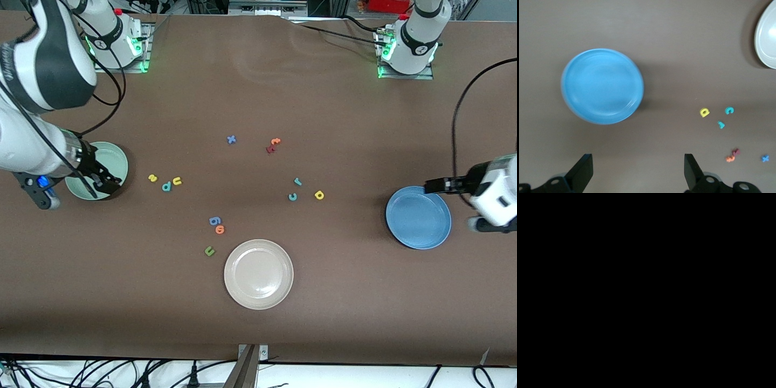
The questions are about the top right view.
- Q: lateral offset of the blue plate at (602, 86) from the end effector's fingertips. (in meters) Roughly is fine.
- left: 0.11m
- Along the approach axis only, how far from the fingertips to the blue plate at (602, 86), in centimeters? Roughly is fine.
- 25cm
